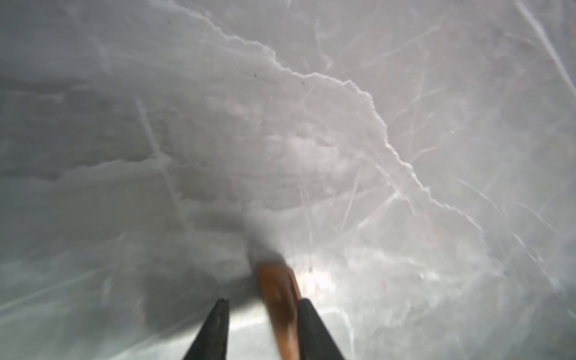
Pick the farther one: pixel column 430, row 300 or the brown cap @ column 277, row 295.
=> Pixel column 430, row 300.
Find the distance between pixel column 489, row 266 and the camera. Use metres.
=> It's roughly 0.161 metres from the lens.
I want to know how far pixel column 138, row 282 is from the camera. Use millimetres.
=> Around 83 millimetres.
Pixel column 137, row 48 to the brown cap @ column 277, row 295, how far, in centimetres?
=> Roughly 10.8 centimetres in a straight line.
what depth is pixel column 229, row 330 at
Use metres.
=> Pixel column 229, row 330 sits about 0.098 metres away.
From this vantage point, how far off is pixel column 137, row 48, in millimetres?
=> 75 millimetres from the camera.
